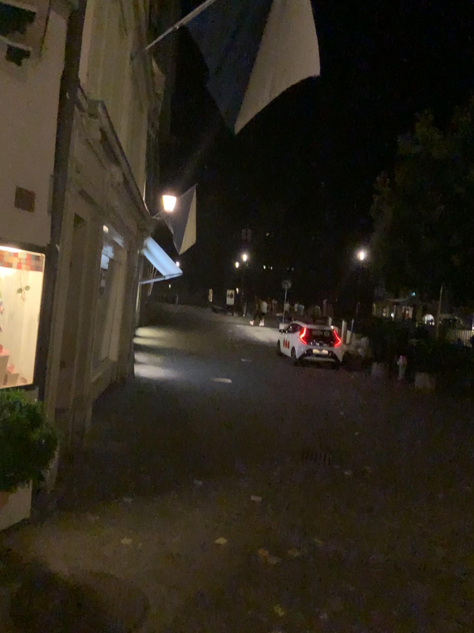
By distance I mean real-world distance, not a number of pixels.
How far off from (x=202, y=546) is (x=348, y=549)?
1069 mm

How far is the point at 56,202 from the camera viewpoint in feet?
12.4

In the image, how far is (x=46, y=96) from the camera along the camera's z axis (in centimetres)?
357

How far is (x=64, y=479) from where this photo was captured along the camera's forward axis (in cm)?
462

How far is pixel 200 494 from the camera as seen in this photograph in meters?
4.62

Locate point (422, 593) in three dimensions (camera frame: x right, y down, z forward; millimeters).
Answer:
(1162, 1770, 3281)

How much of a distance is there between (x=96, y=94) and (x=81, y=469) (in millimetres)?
3425

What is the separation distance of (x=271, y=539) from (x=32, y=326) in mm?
2312

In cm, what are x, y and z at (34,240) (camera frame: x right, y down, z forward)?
(-138, -48, 360)

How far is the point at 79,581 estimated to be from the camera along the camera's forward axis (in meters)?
2.97

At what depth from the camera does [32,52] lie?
10.8ft

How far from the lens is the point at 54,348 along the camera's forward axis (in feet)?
14.1

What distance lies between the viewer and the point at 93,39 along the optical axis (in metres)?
4.57

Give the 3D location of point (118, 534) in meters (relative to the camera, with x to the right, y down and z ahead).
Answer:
(-0.82, 1.56, 3.65)

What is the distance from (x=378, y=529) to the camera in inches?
166

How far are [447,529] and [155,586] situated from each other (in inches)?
102
